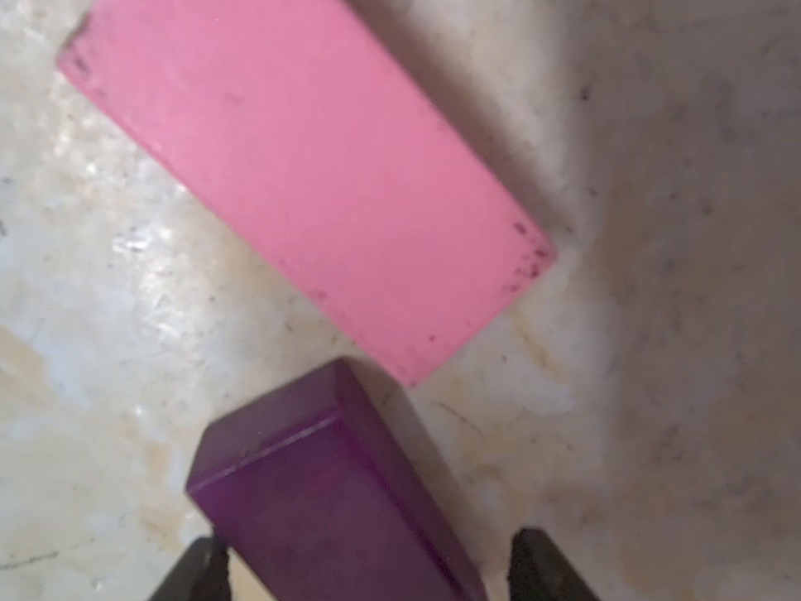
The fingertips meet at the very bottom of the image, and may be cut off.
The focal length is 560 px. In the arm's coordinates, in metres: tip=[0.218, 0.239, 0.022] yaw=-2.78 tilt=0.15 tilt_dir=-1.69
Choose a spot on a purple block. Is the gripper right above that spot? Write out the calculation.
Purple block: pixel (318, 505)
Where the gripper would land: (362, 577)
Gap right in the image ≈ -0.007 m
Gap up in the image ≈ 0.015 m
Image right, in the arm's axes = (cos(yaw), sin(yaw)) = (cos(-2.78), sin(-2.78)) = (-0.935, -0.354)
Image up, in the arm's axes = (-sin(yaw), cos(yaw)) = (0.354, -0.935)
Move = gap right × image right + gap up × image up = -0.007 × (-0.935, -0.354) + 0.015 × (0.354, -0.935) = (0.012, -0.012) m
New position = tip + move = (0.218, 0.239) + (0.012, -0.012) = (0.230, 0.227) m
Distance to move = √(0.012² + (-0.012)²) = 0.017 m
Lined up (within 0.02 m)? 0.017 < 0.02, so yes
